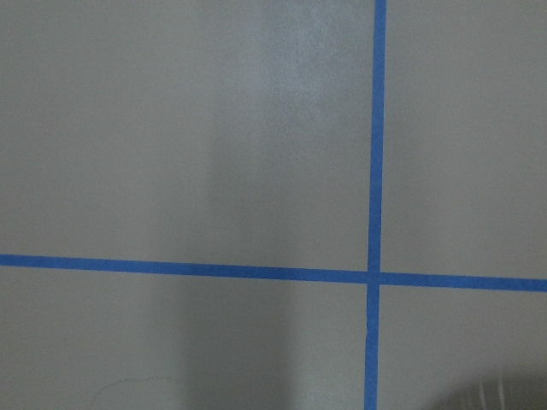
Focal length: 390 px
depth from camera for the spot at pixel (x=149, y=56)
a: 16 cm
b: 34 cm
b
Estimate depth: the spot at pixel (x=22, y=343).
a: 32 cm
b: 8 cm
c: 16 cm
a
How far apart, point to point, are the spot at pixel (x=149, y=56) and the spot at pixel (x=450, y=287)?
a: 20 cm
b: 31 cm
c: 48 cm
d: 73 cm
b
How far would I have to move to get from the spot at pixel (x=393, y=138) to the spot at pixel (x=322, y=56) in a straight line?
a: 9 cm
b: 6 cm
a
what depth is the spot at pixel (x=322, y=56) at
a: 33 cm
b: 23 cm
a
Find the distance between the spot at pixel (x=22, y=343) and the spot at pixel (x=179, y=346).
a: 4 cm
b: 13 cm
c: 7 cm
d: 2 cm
b
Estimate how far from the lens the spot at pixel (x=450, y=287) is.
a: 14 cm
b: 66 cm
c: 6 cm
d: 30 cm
d
